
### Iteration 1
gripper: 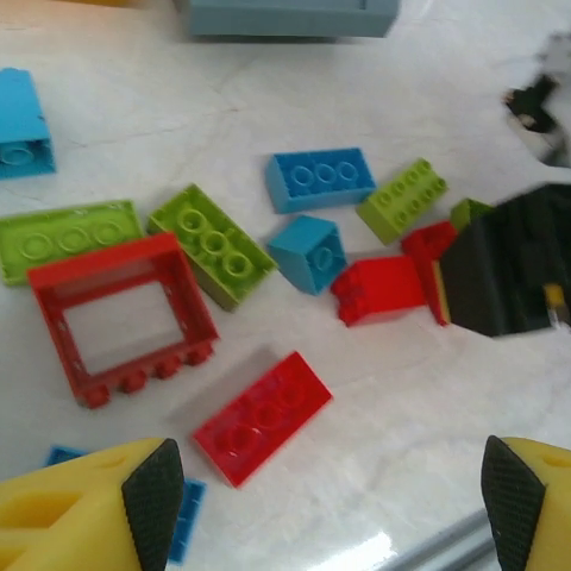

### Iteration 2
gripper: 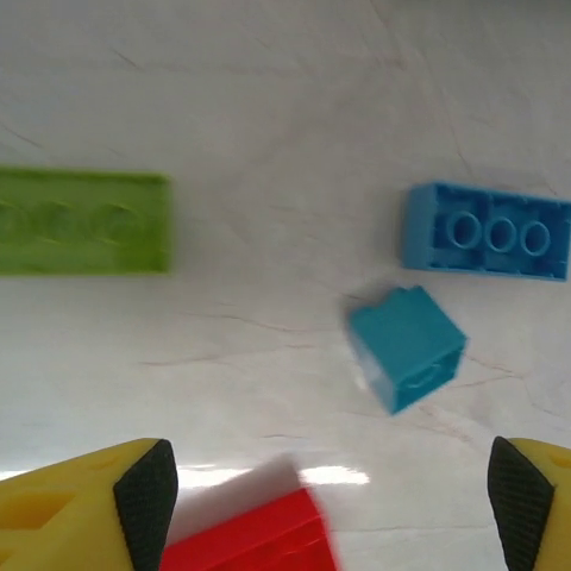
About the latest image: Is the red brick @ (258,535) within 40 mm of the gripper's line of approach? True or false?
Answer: False.
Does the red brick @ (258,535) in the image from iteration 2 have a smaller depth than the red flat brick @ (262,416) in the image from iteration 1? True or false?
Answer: True.
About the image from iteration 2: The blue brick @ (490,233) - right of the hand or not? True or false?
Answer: True.
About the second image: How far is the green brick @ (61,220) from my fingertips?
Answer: 109 mm.
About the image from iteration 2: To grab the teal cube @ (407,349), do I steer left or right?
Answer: Right.
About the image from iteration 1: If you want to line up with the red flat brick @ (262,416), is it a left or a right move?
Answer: Left.
